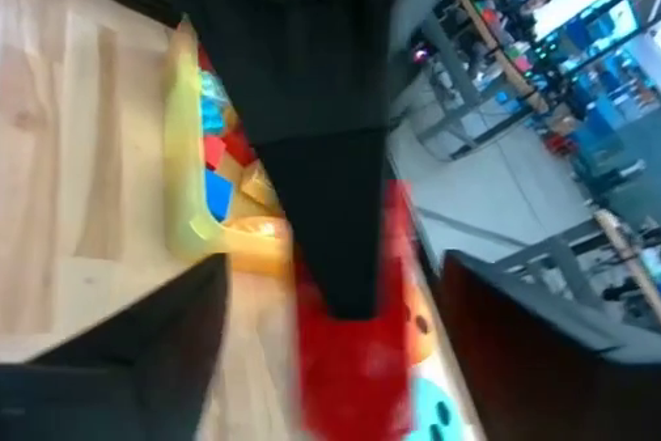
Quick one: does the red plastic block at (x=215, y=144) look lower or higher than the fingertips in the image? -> higher
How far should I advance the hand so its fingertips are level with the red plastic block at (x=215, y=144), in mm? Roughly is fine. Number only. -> 268
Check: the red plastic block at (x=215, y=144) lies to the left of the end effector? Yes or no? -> yes
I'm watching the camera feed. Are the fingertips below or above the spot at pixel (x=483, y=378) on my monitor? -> above
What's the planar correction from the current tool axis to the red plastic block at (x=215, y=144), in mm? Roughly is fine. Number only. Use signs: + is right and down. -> (-89, 27)
